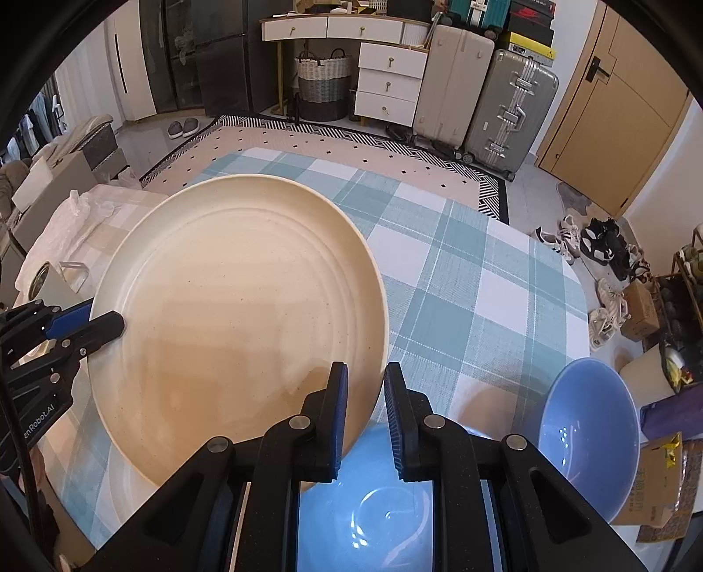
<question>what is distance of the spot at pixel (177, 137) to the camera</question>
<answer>1388 millimeters, roughly.</answer>
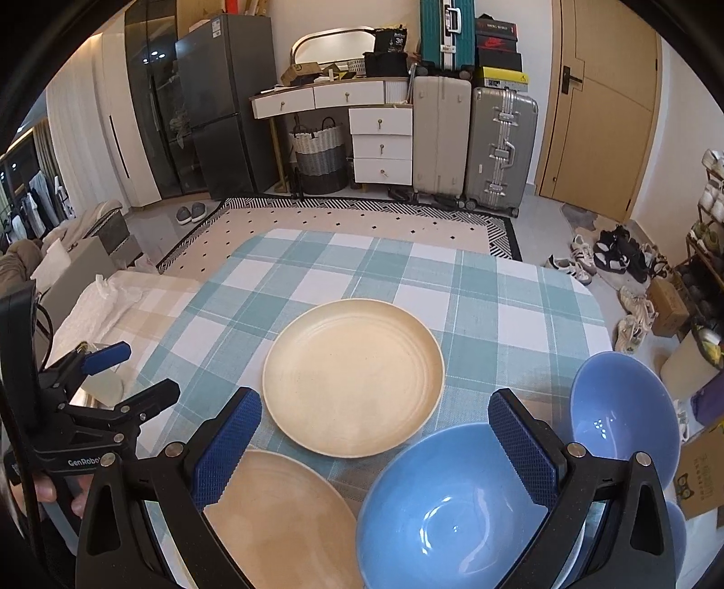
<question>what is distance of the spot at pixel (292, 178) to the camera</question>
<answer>1936 millimeters, roughly.</answer>
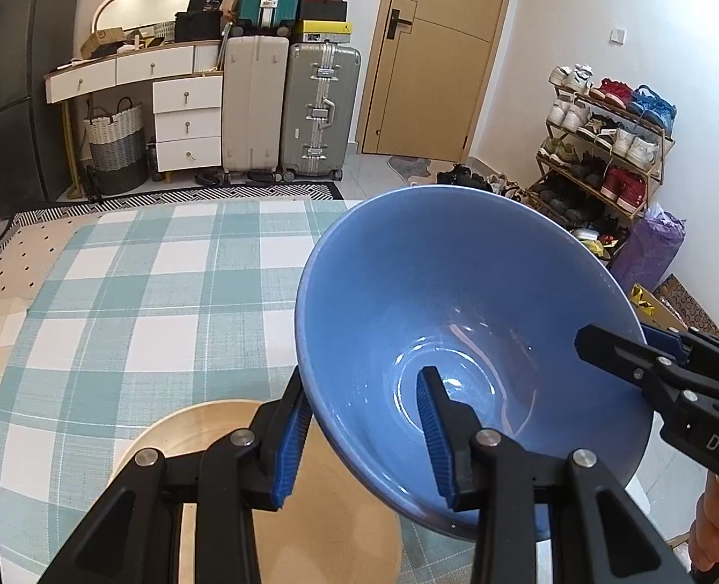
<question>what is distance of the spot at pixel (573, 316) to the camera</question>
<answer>179 millimeters, roughly.</answer>
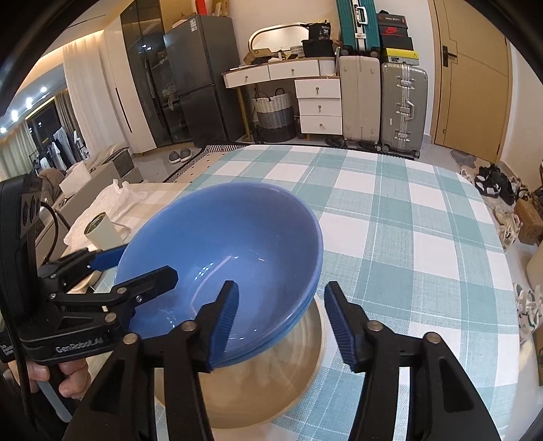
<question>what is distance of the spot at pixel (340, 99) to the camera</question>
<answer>1368 millimeters, roughly.</answer>
